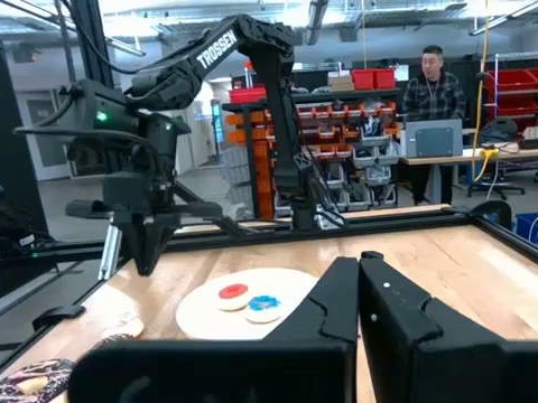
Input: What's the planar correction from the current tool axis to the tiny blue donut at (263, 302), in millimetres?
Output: left: 87 millimetres, then down: 240 millimetres
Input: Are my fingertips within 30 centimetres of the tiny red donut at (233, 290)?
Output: no
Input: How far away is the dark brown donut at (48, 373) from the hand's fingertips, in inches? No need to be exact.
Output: ~16 inches
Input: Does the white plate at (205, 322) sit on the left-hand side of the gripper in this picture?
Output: yes
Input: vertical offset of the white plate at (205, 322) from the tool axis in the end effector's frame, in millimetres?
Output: down: 241 millimetres
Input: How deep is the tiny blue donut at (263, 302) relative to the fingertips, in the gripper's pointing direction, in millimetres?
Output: ~310 millimetres
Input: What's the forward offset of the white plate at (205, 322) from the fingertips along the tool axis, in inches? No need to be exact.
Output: ~11 inches
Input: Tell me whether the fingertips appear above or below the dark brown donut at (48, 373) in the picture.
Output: above
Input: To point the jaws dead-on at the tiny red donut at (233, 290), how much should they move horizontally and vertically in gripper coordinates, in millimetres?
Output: left: 135 millimetres, then down: 242 millimetres
